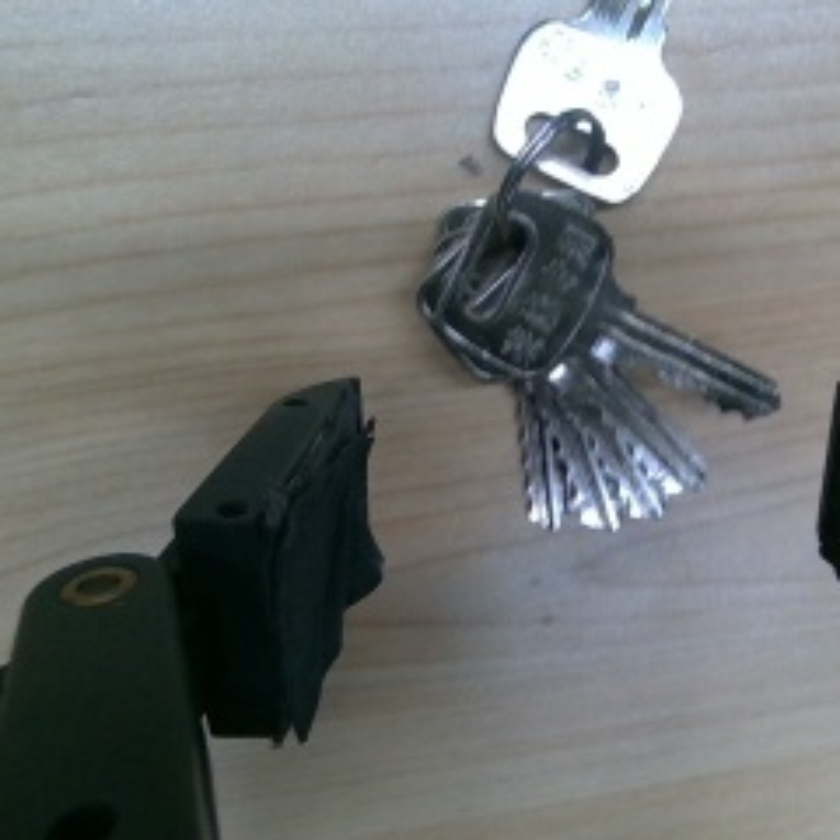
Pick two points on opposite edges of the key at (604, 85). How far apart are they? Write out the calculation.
Physical size ≈ 2.4 cm
Endpoints: (524, 46), (677, 122)
Size in the image = sqrt((677 - 524)^2 + (122 - 46)^2) = 171 px
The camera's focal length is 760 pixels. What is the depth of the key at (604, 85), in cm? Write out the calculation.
Distance = focal length * physical size / size in the image = 760 * 2.4 / 171 = 10.7 cm
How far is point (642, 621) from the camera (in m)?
0.13
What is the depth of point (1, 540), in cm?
11.0
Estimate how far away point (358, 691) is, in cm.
12.6
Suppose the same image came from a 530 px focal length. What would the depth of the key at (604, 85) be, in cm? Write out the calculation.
Distance = focal length * physical size / size in the image = 530 * 2.4 / 171 = 7.4 cm
